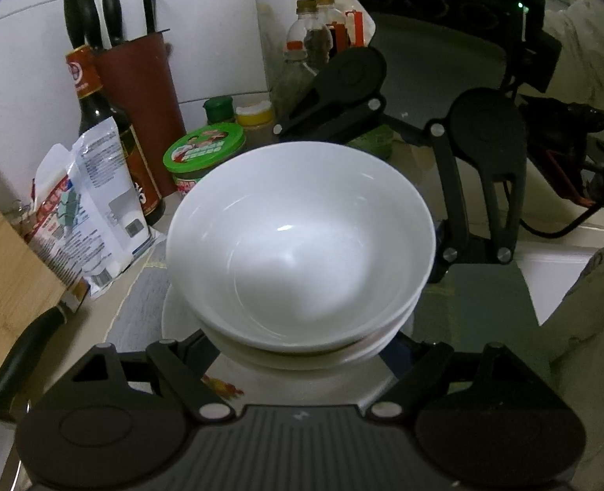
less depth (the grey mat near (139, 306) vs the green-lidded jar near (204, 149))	The grey mat.
